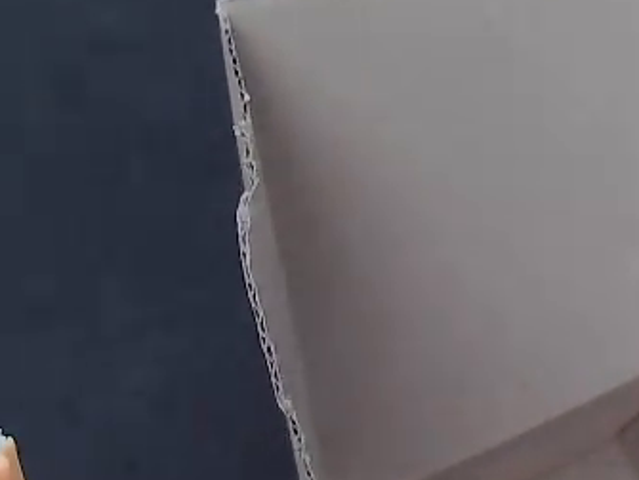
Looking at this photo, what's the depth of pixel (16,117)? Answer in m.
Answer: 0.411 meters
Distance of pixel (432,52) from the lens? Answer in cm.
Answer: 25.3 centimeters
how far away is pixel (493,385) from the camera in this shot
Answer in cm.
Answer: 27.8 centimeters
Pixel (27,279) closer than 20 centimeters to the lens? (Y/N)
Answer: N
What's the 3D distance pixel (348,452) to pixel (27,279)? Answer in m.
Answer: 0.165 meters
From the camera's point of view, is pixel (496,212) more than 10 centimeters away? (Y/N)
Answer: Y
